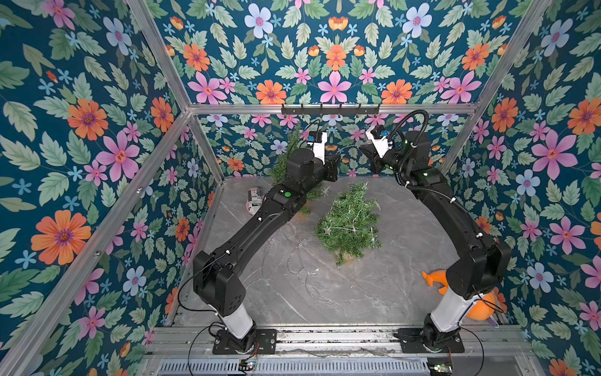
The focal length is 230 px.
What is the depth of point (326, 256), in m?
0.947
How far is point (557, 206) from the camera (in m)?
0.659
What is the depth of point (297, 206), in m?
0.570
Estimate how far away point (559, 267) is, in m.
0.659
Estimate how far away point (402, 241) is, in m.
0.996
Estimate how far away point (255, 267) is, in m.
0.921
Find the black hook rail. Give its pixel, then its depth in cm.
(360, 110), 93.4 cm
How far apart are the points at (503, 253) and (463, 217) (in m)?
0.098
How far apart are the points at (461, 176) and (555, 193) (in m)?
0.433
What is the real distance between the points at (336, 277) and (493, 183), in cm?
71.5
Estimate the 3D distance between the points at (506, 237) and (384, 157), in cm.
58.6
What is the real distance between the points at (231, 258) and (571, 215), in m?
0.879
